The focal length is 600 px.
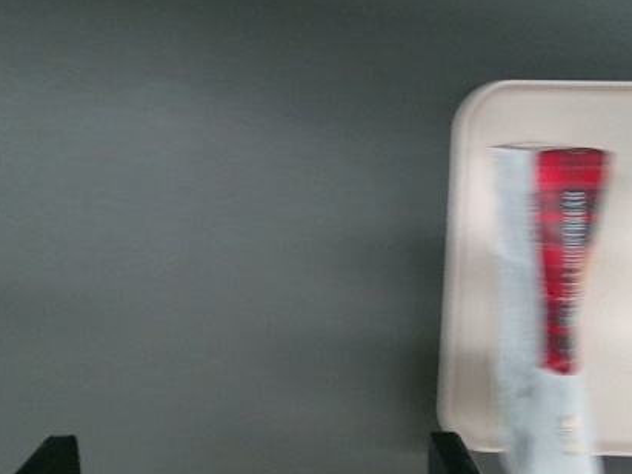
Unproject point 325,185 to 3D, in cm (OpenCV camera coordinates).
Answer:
(0.6, -3.6, 42.6)

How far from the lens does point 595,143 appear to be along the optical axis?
0.414 meters

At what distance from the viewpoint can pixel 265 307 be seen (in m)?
0.439

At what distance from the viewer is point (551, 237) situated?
1.051 feet

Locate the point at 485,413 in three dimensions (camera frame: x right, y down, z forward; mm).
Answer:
(125, 131, 444)

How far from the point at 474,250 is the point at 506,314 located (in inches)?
2.33

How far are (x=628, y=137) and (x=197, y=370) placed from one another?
34.7 centimetres

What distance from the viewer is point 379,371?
0.445m

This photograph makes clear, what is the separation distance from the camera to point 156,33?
412 millimetres

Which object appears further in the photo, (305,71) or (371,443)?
(371,443)

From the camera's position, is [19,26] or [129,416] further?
[129,416]

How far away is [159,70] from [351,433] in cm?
30.2

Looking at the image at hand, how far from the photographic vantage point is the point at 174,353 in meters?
0.446

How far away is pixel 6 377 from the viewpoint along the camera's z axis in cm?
45.1

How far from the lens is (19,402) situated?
454mm

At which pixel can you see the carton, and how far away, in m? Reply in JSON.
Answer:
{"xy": [549, 317], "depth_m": 0.331}

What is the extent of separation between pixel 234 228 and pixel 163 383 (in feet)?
0.436
